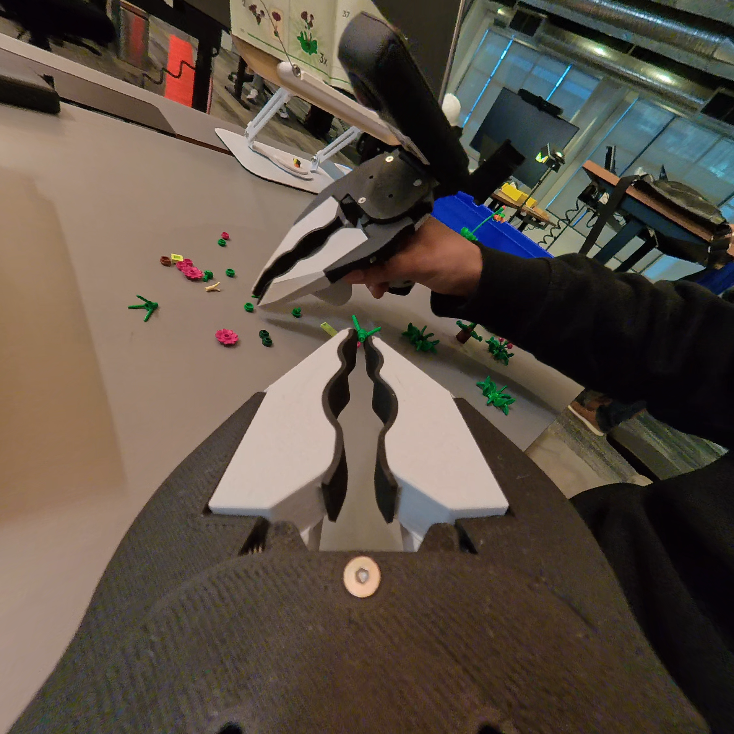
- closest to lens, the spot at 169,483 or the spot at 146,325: the spot at 169,483
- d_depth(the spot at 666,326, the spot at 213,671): 24.4 cm
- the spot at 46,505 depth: 12.5 cm
